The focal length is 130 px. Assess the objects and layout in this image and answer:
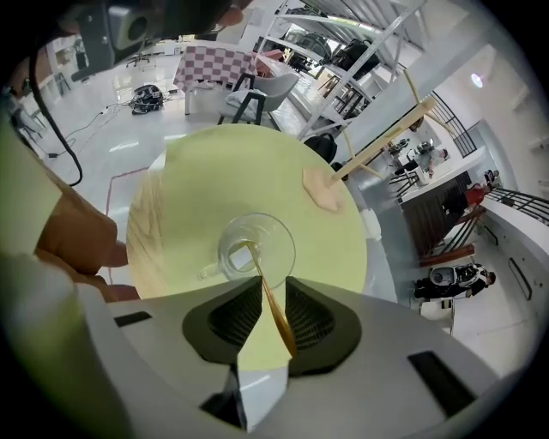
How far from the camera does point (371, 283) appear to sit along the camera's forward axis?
1064 millimetres

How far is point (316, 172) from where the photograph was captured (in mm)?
378

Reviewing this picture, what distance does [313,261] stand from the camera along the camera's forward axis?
0.902 feet

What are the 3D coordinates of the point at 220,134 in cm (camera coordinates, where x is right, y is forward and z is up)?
(-14.3, 28.5, 21.2)

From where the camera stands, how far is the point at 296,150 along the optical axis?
1.252ft

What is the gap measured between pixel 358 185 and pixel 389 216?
90.5cm

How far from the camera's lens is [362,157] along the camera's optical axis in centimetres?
25.9

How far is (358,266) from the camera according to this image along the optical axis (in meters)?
0.322

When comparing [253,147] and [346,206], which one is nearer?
[253,147]

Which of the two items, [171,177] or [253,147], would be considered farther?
[253,147]

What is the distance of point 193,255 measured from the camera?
18.4 cm

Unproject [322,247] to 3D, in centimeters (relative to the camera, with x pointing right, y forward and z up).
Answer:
(11.3, 29.6, -7.4)

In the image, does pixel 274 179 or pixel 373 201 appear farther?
pixel 373 201

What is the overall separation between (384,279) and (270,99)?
2030 mm

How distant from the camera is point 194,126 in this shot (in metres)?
1.099

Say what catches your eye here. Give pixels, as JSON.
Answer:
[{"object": "cup", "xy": [280, 240]}, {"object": "spoon", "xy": [274, 314]}]

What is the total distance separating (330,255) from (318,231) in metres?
0.067

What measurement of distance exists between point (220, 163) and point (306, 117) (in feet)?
6.922
